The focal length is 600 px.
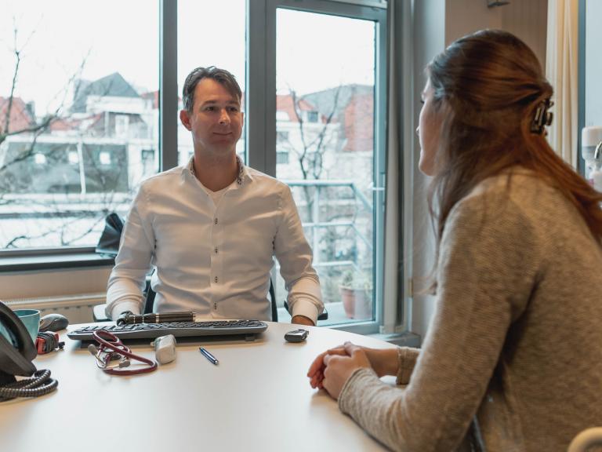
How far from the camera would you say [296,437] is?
35.8 inches

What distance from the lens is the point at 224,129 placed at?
2162 mm

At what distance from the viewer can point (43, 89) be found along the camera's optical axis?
2924 mm

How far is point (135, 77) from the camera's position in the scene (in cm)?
312

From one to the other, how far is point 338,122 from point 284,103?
398mm

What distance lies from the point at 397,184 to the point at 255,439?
2.88 metres

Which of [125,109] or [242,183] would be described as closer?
[242,183]

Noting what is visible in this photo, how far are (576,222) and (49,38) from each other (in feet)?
9.23

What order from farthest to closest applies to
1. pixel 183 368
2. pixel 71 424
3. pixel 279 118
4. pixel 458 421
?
pixel 279 118
pixel 183 368
pixel 71 424
pixel 458 421

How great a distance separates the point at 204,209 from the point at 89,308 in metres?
1.05

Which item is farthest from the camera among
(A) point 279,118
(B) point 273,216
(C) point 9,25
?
(A) point 279,118

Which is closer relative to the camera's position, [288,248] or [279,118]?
[288,248]

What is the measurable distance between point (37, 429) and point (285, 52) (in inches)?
114

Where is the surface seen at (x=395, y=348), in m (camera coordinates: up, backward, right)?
(-0.24, -1.19, 0.19)

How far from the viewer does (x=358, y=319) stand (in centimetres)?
385

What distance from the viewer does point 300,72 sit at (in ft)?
11.8

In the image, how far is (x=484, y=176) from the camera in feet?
2.68

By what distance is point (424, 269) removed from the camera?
3600 millimetres

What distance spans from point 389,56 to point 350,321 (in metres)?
1.66

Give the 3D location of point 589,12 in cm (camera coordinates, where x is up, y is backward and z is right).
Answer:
(96, -268, 130)

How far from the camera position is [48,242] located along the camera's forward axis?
3.02m

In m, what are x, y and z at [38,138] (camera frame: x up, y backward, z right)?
(0.43, -2.93, -1.29)

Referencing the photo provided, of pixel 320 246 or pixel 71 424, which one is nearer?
pixel 71 424
